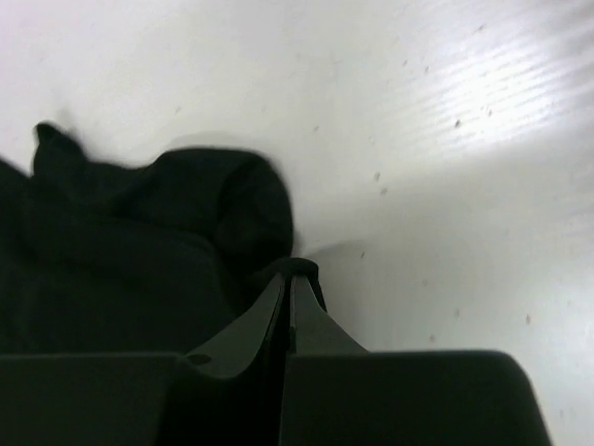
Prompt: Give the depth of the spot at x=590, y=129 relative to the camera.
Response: approx. 6.5 inches

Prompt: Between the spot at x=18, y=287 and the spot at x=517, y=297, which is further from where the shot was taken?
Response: the spot at x=18, y=287

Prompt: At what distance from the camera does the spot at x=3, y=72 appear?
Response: approx. 12.7 inches

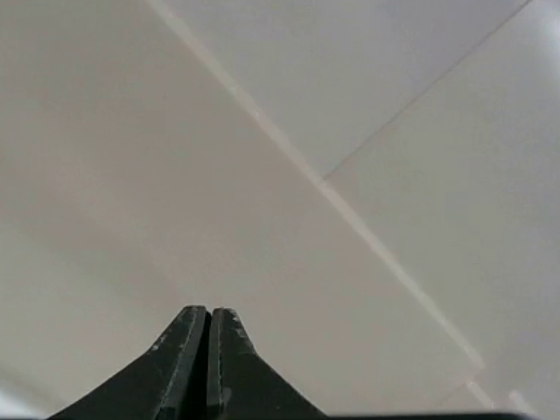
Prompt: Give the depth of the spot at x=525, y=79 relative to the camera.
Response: approx. 31.9 inches

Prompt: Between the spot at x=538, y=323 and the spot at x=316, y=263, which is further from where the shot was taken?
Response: the spot at x=538, y=323

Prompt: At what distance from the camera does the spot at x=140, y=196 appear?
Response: approx. 28.2 inches

